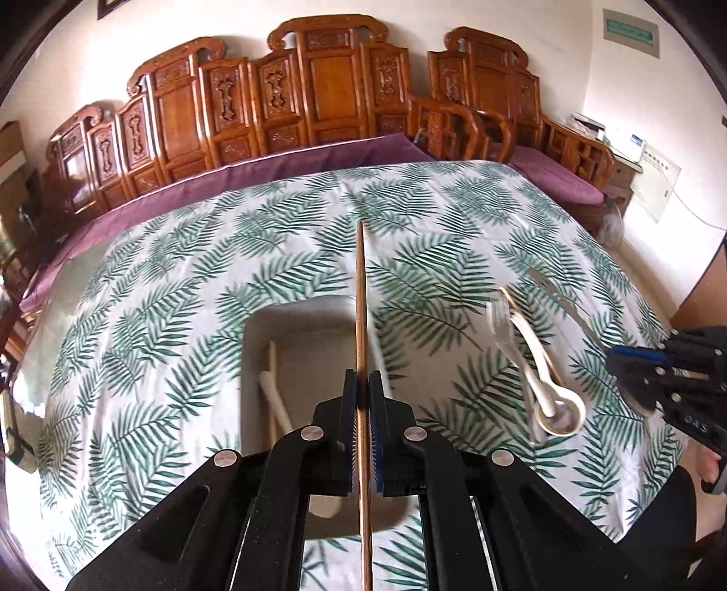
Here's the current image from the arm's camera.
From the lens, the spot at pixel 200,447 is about 22 cm away.
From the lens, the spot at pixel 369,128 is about 105 cm away.
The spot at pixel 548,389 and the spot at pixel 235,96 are 137 cm apart.
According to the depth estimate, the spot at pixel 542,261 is 38 cm from the camera.
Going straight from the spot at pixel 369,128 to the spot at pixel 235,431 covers 124 cm.
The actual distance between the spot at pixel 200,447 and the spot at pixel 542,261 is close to 53 cm.
